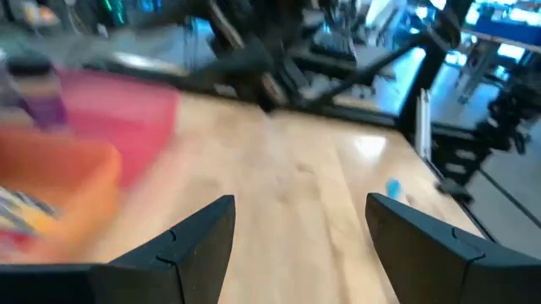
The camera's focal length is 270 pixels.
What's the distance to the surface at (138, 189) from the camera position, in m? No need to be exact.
0.34
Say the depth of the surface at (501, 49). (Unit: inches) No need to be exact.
148
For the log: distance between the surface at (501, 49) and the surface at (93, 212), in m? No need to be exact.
5.07
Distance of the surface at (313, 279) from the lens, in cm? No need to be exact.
27
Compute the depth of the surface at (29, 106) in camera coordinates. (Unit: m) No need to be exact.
0.34
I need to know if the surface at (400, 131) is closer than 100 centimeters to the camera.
yes
